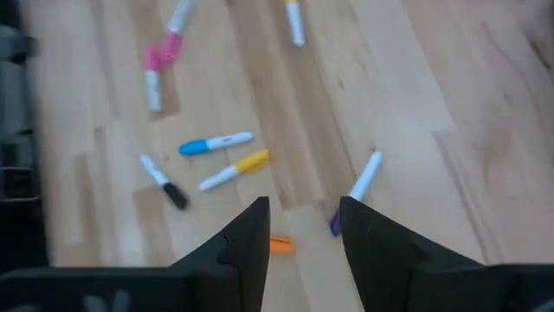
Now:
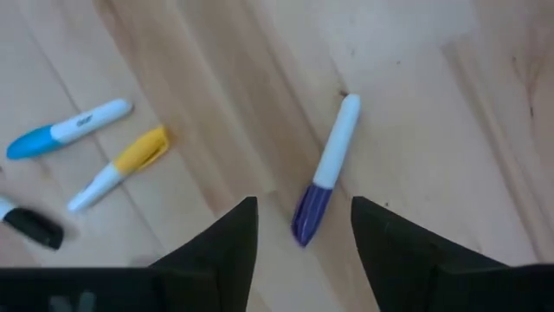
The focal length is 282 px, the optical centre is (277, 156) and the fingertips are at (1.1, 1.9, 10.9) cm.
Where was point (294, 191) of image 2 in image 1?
[336, 201]
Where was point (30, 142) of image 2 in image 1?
[193, 146]
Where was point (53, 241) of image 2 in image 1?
[182, 205]
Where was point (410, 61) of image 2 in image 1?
[413, 137]
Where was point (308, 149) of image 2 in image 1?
[348, 178]
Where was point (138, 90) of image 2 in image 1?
[259, 130]
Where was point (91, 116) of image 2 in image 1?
[231, 138]
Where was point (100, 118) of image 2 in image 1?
[235, 140]
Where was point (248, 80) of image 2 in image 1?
[321, 135]
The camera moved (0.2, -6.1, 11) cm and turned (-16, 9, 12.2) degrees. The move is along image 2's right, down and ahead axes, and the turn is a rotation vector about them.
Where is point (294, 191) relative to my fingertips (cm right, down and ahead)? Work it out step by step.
In image 1: (336, 201)
Lens distortion: small
With the camera's turn undone = (336, 201) rotated by (16, -9, -12.2) degrees = (291, 113)
Shift in y = 113 - 191 = -78 px
Pixels from centre = 113 - 156 = -43 px
Depth = (focal length * move down - pixels from centre * move ahead) / shift = (282 * (-6.1) - (-43) * 11) / (-78) = (-1720.2 - (-473)) / (-78) = -1247.2 / (-78) = 16.0 cm
Right of the camera = (x - centre x) * depth / focal length = (294 - 277) * 16.0 / 282 = 1.0 cm
Down from the camera = (y - centre y) * depth / focal length = (191 - 156) * 16.0 / 282 = 2.0 cm
Offset = (right, down, depth) - fingertips = (1.0, 2.0, 16.0) - (1.1, 1.9, 10.9) = (-0.1, 0.1, 5.1) cm
Between the fingers? no
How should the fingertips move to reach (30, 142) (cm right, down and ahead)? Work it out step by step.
In image 1: (193, 146)
Lens distortion: small
With the camera's turn undone = (193, 146) rotated by (16, -9, -12.2) degrees = (128, 87)
Shift in x = 128 - 30 = 98 px
Pixels from centre = 128 - 277 = -149 px
Depth = (focal length * move right - pixels from centre * move ahead) / shift = (282 * 0.2 - (-149) * 11) / 98 = (56.4 - (-1639)) / 98 = 1695.4 / 98 = 17.3 cm
Right of the camera ~ -15.4 cm
Down from the camera ~ -0.9 cm
Offset = (right, down, depth) - fingertips = (-15.4, -0.9, 17.3) - (1.1, 1.9, 10.9) = (-16.5, -2.8, 6.4) cm
Between the fingers? no
